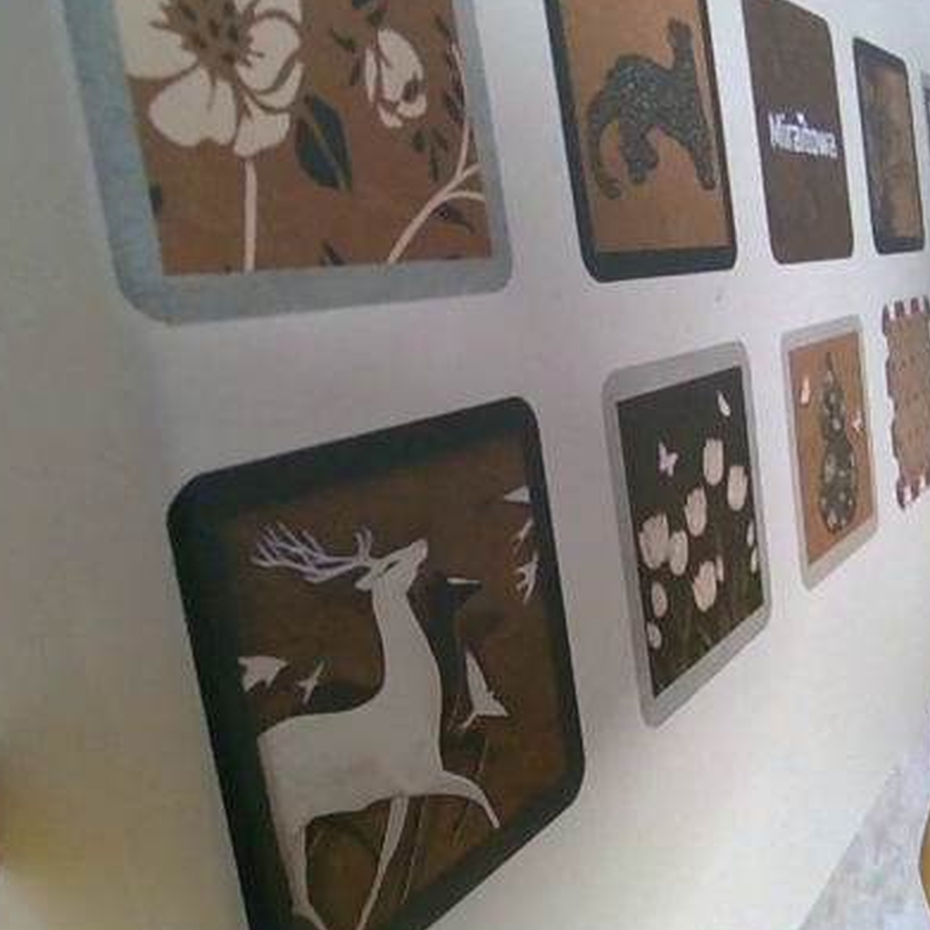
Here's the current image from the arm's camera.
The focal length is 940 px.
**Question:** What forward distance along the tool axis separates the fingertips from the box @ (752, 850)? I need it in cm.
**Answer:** I'd say 2.5 centimeters.

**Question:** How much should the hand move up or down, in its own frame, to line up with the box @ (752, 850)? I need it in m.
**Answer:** Shift 0.033 meters down.

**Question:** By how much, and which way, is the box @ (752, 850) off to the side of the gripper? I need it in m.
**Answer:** About 0.041 meters right, I think.

